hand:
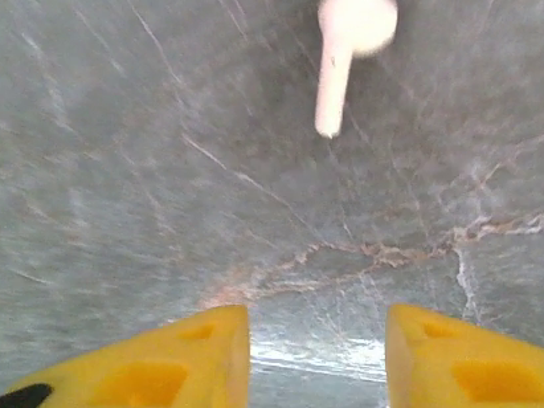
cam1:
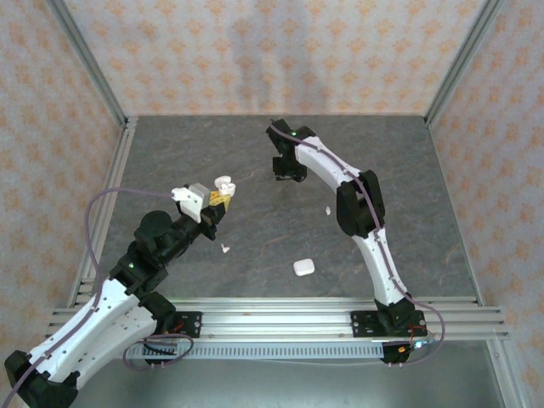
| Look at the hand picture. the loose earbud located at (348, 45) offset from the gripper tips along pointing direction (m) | 0.038 |
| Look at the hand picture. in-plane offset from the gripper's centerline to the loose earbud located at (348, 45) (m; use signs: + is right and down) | (0.006, -0.041) |
